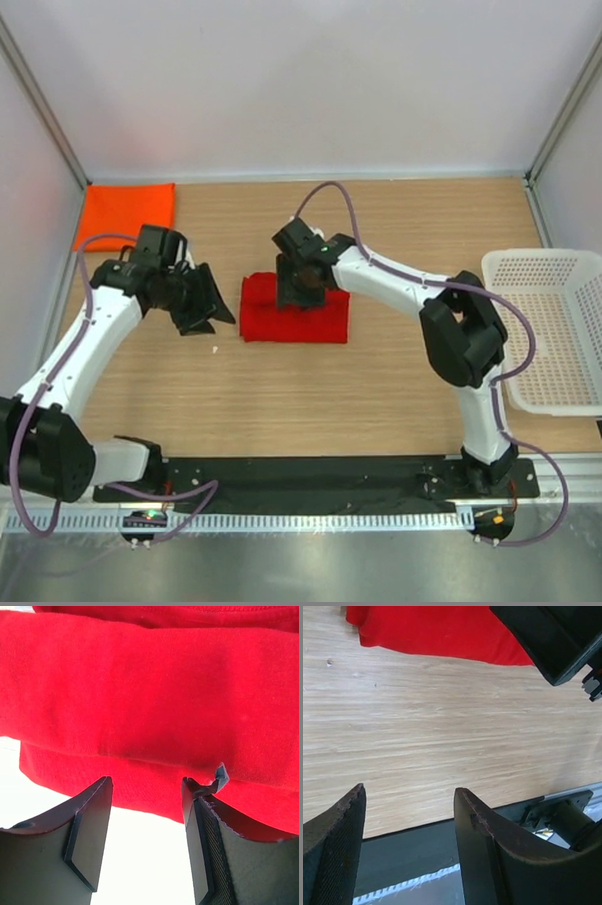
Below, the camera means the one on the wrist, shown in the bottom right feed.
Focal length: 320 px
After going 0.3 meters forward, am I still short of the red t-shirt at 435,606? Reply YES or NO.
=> NO
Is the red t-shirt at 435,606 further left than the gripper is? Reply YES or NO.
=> NO
